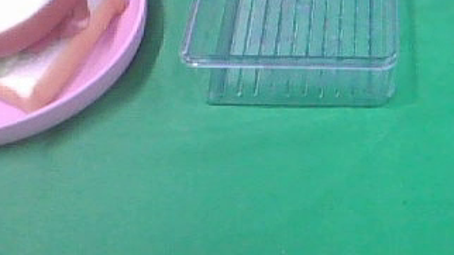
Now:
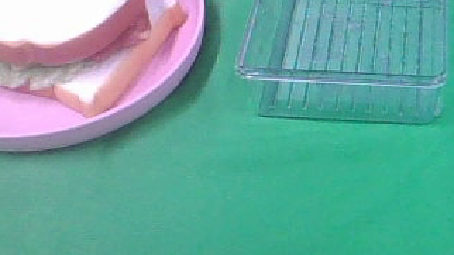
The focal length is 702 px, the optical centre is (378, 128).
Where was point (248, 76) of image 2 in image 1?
[195, 64]
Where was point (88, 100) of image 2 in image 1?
[26, 95]
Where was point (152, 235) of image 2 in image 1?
[102, 233]
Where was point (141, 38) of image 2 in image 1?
[80, 27]
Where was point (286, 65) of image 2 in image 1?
[234, 51]
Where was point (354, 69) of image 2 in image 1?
[304, 53]
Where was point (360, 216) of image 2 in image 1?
[315, 203]
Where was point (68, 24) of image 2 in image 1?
[0, 16]
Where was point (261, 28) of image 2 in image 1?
[206, 13]
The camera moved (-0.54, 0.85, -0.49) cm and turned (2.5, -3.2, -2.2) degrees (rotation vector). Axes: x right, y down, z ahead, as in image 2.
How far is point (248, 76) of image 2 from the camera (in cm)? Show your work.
Same point in image 1: (195, 64)
Lens distortion: small
Without the rotation = (195, 64) rotated by (-2.5, 3.2, 2.2) degrees = (239, 89)
Parallax in y = 89 - 76 = 13 px
Pixels from centre = 89 - 128 = -39 px
Depth = (focal length * move down - pixels from centre * move ahead) / parallax = (702 * 0.85 - (-39) * (-0.49)) / 13 = (596.7 - 19.11) / 13 = 577.59 / 13 = 44.4 cm
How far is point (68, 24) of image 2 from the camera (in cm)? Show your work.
Same point in image 1: (0, 16)
Lens distortion: too large to triangulate
Estimated depth ≈ 45.4 cm
